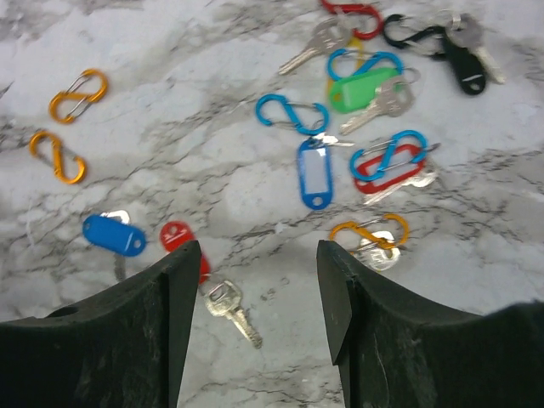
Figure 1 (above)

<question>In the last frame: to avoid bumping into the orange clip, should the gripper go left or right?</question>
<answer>Right.</answer>
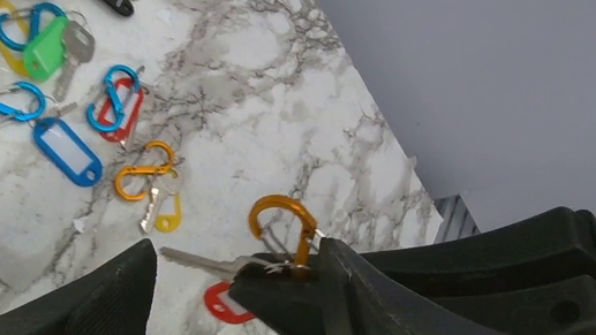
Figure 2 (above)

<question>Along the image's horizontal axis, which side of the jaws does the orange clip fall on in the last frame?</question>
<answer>Left.</answer>
